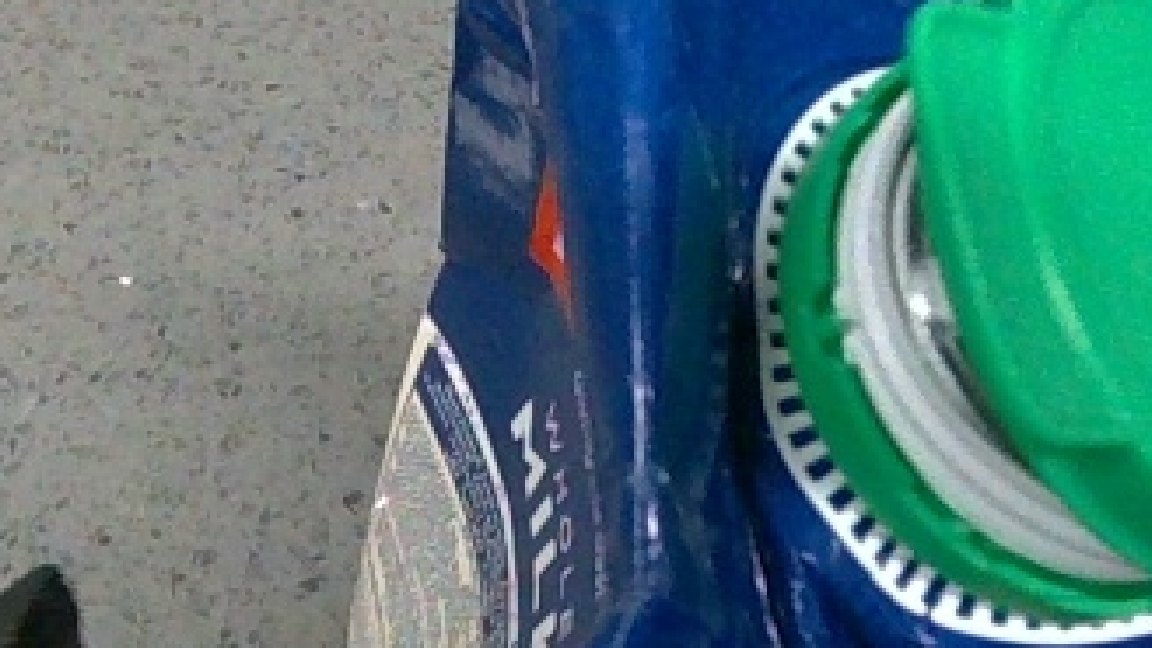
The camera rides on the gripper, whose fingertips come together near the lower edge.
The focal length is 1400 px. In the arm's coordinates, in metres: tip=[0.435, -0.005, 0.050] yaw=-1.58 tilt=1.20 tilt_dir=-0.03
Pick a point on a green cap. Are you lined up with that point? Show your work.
Green cap: pixel (1150, 299)
Spot straight below the gripper: (623, 625)
Gap right in the image: about 0.014 m
Gap up in the image: about -0.010 m, after correcting for the viewing angle (in raw pixels, the point is above the landing spot)
Image right, in the arm's axes = (cos(yaw), sin(yaw)) = (cos(-1.58), sin(-1.58)) = (-0.009, -1.000)
Image up, in the arm's axes = (-sin(yaw), cos(yaw)) = (1.000, -0.009)
Move = gap right * image right + gap up * image up = 0.014 * (-0.009, -1.000) + (-0.010) * (1.000, -0.009) = (-0.010, -0.014) m
Target = tip + move = (0.435, -0.005) + (-0.010, -0.014) = (0.425, -0.019) m
Length of the move = sqrt((-0.010)^2 + (-0.014)^2) = 0.017 m
Lined up (within 0.02 m)? 0.017 < 0.02, so yes
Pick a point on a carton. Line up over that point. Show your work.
Carton: pixel (940, 565)
Spot straight below the gripper: (623, 625)
Gap right in the image: about 0.009 m
Gap up in the image: about -0.015 m, after correcting for the viewing angle (in raw pixels, the point is above the landing spot)
Image right, in the arm's axes = (cos(yaw), sin(yaw)) = (cos(-1.58), sin(-1.58)) = (-0.009, -1.000)
Image up, in the arm's axes = (-sin(yaw), cos(yaw)) = (1.000, -0.009)
Move = gap right * image right + gap up * image up = 0.009 * (-0.009, -1.000) + (-0.015) * (1.000, -0.009) = (-0.015, -0.009) m
Target = tip + move = (0.435, -0.005) + (-0.015, -0.009) = (0.420, -0.014) m
Length of the move = sqrt((-0.015)^2 + (-0.009)^2) = 0.017 m
Lined up before moving (within 0.02 m)? 0.017 < 0.02, so yes
